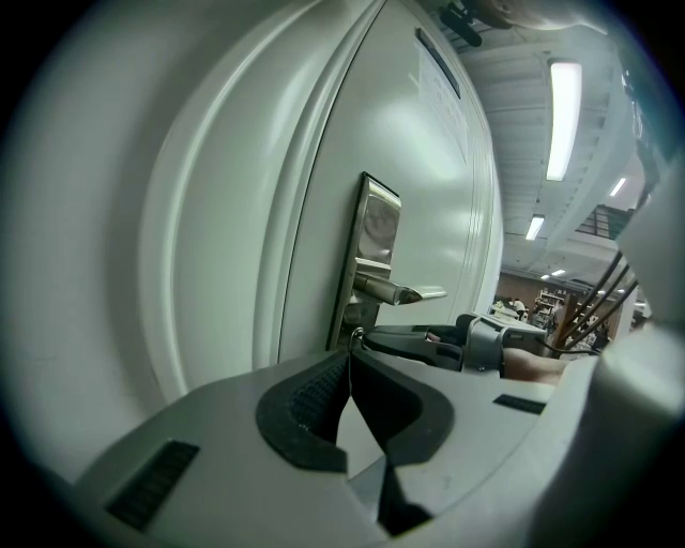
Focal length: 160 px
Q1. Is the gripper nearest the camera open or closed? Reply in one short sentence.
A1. It is closed, or nearly so, with its fingertips together.

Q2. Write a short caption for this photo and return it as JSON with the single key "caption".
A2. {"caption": "Two grippers near the metal handle of a pale door"}

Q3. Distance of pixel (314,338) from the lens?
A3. Around 17.2 cm

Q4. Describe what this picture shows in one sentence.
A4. A gripper with black finger pads is in front of a pale door with a shiny metal lever handle, with another gripper and part of an arm to the right and a large room with ceiling lights behind.

